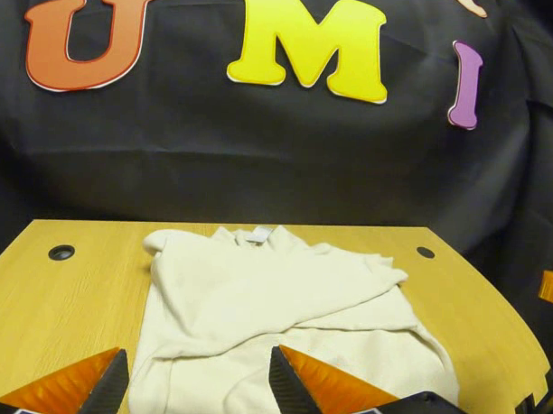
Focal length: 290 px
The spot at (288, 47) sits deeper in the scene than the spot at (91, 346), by 23 cm.
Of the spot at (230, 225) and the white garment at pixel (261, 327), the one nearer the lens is the white garment at pixel (261, 327).
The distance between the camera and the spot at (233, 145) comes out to 55 cm.
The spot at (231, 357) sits 27 cm from the camera.
